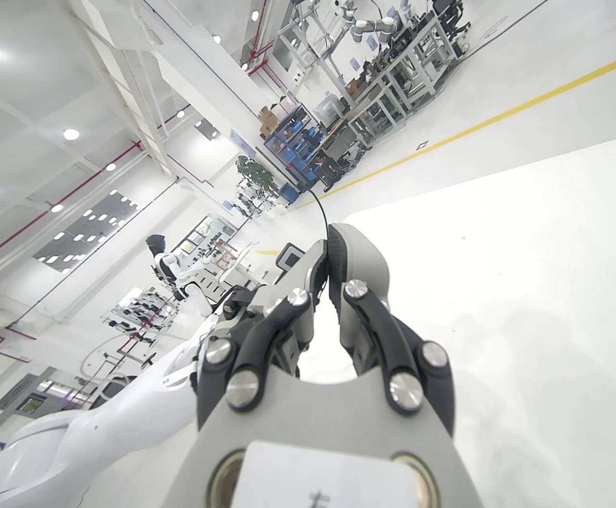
Determine whether the point at (527, 76) is positioned at a distance of less than 10ft from the camera. Yes
Work out how far the point at (121, 186) is from the point at (415, 57). Reply in plain English. A string stretched from the point at (121, 186) to the point at (415, 57) would measure 24.5ft.
How much distance lies between the point at (193, 45) and the point at (515, 267), point to point? Reply in plain English. The point at (515, 267) lies at a distance from the point at (193, 45) of about 19.4ft.
At what distance from the camera does the point at (121, 186) appear? Reply in plain English. The depth of the point at (121, 186) is 19.1ft.
